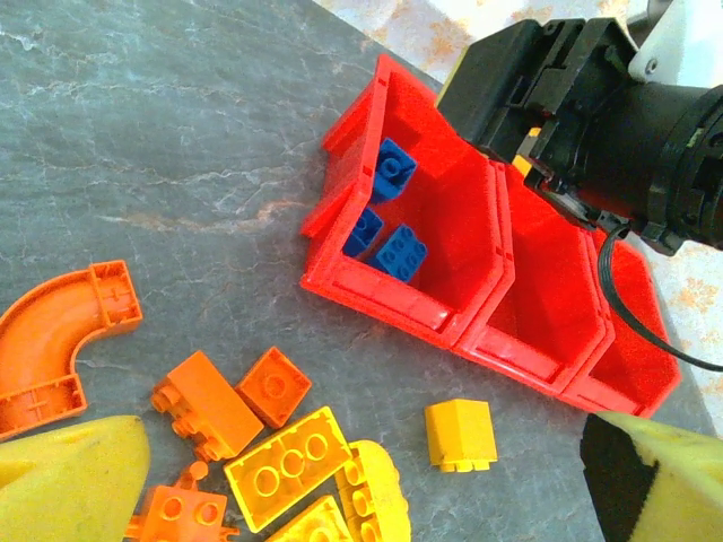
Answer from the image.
**Claim one: the small yellow block at <320, 522> sits left of the yellow lego at <460, 435>. Claim two: the small yellow block at <320, 522> sits right of the yellow lego at <460, 435>. Which claim is false, the second claim or the first claim?**
the second claim

**From the camera's view, which side of the yellow lego at <460, 435> should you push, right or left, to slide it away from the small yellow block at <320, 522>?**
left

**Working up from the photo's lower edge, would the yellow lego at <460, 435> be met later than the small yellow block at <320, 522>?**
yes

